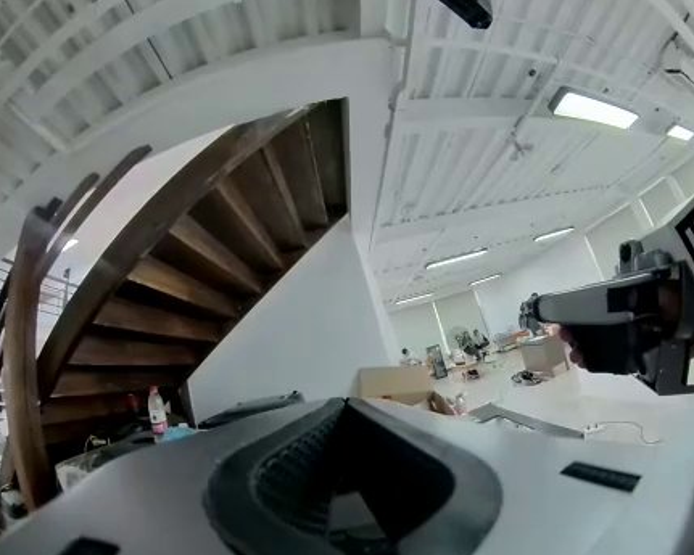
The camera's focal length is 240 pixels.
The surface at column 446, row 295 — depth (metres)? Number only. 5.44
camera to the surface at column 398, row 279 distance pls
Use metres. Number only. 4.71
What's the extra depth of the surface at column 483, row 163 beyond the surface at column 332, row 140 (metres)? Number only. 0.66
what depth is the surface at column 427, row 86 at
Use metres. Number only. 1.25
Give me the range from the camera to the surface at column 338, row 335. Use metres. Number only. 2.01
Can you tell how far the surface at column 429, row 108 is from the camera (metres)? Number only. 1.30
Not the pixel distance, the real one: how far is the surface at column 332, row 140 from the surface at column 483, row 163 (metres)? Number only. 1.61
